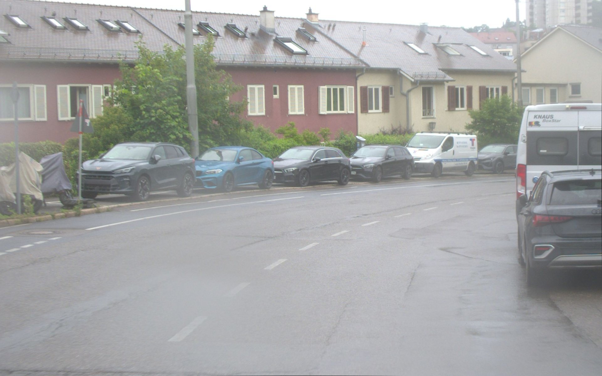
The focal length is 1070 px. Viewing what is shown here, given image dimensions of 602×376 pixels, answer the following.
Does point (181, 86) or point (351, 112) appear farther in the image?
point (351, 112)

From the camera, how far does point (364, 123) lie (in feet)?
190

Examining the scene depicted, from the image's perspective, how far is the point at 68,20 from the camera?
154 ft

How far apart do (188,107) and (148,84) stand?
3.11 m

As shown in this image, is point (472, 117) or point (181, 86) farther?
point (472, 117)

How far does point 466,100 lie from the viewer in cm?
6367

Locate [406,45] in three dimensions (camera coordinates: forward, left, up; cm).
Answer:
(6310, -631, 808)

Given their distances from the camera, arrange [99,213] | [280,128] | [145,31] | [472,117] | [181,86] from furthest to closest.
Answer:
[472,117]
[145,31]
[280,128]
[181,86]
[99,213]

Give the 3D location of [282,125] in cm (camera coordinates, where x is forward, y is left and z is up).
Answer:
(5338, 84, 288)

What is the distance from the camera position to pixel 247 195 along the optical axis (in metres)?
33.7

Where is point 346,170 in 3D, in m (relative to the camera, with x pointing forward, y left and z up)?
(39.88, -1.76, 0.51)

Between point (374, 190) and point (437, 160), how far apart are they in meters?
10.0

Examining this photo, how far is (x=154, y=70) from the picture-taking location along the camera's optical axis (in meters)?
37.8

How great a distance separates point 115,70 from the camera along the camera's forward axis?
46.0 metres

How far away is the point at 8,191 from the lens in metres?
23.5

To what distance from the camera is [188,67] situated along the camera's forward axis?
3847 centimetres

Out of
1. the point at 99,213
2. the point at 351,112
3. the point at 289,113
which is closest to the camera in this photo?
the point at 99,213

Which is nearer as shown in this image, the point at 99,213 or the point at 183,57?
the point at 99,213

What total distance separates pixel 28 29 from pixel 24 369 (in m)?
38.9

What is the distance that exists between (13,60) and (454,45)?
3236cm

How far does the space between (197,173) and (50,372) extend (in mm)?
24201

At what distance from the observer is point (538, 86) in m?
69.1

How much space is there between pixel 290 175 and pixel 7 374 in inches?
1195
